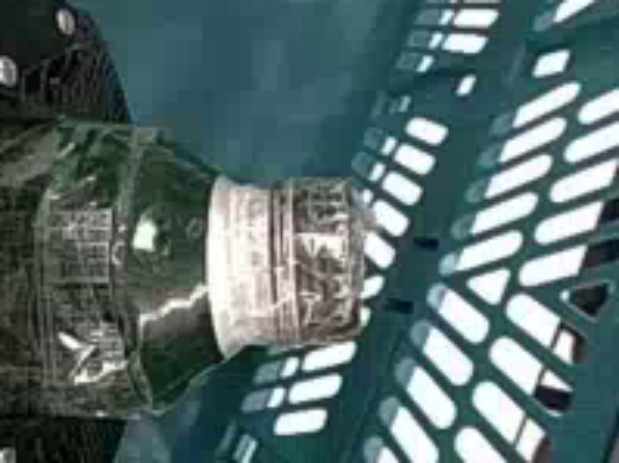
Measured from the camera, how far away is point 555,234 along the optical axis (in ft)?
0.618

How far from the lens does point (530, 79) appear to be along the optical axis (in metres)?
0.245

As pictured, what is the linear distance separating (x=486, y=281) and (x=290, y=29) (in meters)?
0.186

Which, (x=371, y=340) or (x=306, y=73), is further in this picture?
(x=306, y=73)

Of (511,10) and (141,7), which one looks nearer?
(511,10)

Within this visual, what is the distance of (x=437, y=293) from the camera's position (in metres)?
0.221

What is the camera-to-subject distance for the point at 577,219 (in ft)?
0.603

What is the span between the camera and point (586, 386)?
0.155 metres

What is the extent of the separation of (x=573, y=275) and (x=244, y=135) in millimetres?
189

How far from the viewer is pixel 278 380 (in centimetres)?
29.1

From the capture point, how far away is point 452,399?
19.2cm

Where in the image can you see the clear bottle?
(17, 265)

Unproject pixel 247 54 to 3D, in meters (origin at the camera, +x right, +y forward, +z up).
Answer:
(-0.028, 0.327, 0.084)

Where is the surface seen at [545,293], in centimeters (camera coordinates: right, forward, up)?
(6.5, 18.1, -1.7)

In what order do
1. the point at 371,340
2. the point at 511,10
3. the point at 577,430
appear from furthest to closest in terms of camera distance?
the point at 511,10
the point at 371,340
the point at 577,430

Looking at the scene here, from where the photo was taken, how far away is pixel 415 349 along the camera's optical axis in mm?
217

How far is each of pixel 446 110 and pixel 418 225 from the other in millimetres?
59

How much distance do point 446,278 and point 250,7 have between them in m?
0.178
